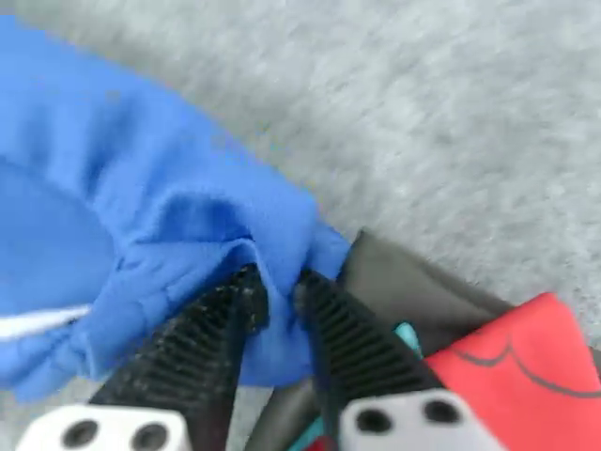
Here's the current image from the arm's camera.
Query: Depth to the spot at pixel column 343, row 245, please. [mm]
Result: about 164 millimeters
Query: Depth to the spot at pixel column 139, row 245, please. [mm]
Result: about 131 millimeters
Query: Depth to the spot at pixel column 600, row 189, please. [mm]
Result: about 196 millimeters
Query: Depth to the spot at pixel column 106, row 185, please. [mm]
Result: about 130 millimeters
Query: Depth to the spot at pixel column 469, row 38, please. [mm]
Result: about 172 millimeters
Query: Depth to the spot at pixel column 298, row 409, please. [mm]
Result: about 159 millimeters
